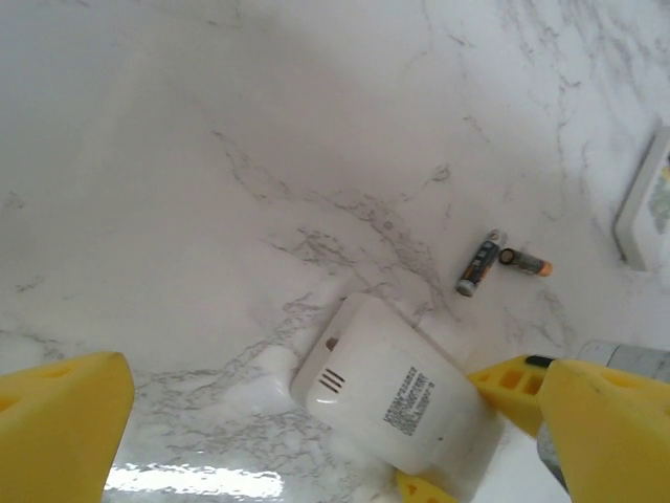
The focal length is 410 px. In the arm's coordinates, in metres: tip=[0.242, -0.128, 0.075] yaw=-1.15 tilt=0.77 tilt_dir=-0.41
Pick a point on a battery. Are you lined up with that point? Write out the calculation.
Battery: at (483, 261)
Spot straight below the gripper: (231, 325)
Gap right in the picture ≈ 0.135 m
Gap up in the picture ≈ 0.022 m
Picture right, in the arm's axes = (cos(yaw), sin(yaw)) = (cos(-1.15), sin(-1.15)) = (0.408, -0.913)
Picture up, in the arm's axes = (-sin(yaw), cos(yaw)) = (0.913, 0.408)
Move = gap right × picture right + gap up × picture up = 0.135 × (0.408, -0.913) + 0.022 × (0.913, 0.408) = (0.075, -0.114) m
Goal = tip + move = (0.242, -0.128) + (0.075, -0.114) = (0.317, -0.242) m
Distance to move = √(0.075² + (-0.114)²) = 0.136 m
Lined up (within 0.02 m)? 0.136 ≥ 0.02, so no
